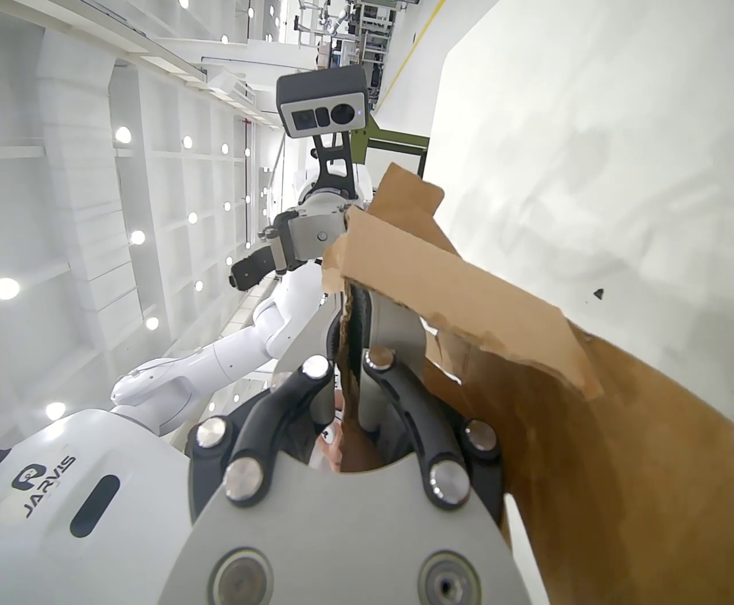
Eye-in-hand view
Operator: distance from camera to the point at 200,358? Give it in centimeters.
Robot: About 50cm.
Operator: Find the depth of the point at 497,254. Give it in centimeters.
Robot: About 32cm.
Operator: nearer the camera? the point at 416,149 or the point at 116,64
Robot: The point at 416,149.
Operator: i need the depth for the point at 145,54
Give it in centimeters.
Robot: About 323cm.
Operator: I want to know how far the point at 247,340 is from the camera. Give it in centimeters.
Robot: About 51cm.
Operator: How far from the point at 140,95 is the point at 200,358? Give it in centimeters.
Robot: About 509cm.
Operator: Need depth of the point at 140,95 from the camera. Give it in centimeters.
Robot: About 357cm.
